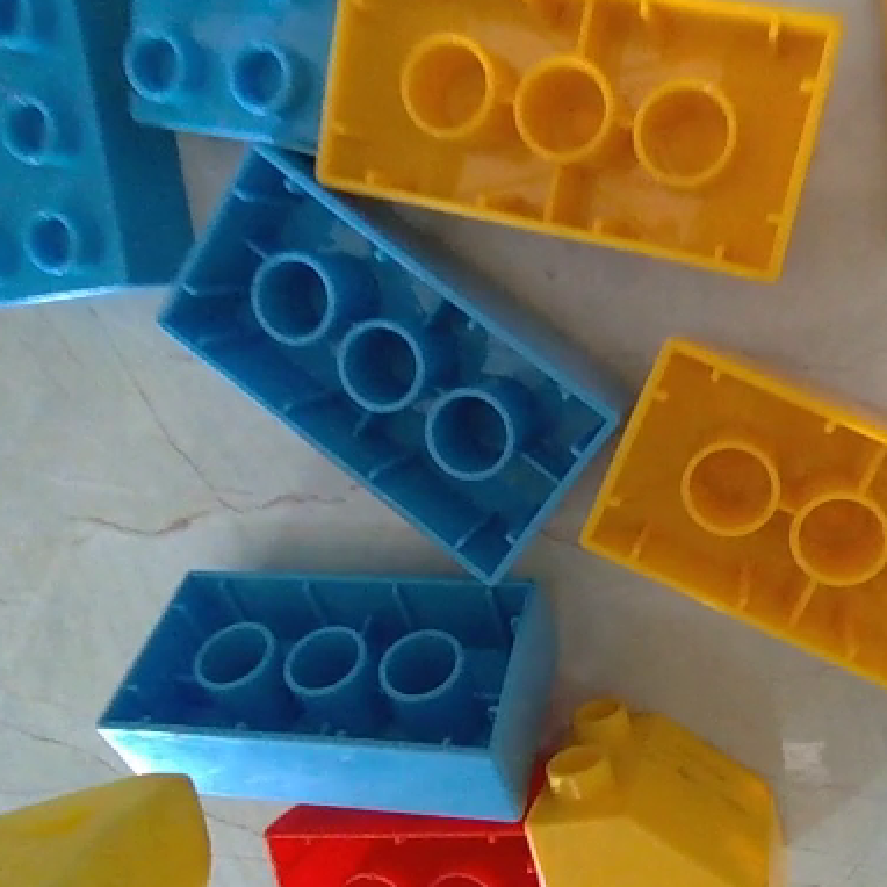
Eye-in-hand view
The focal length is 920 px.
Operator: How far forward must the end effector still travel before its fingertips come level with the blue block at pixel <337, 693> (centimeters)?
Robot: 4.0 cm.
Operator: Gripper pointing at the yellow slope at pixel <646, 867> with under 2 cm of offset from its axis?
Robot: No.
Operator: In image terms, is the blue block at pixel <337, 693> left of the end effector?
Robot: Yes.
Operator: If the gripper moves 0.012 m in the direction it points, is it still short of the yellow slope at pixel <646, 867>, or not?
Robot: Yes.
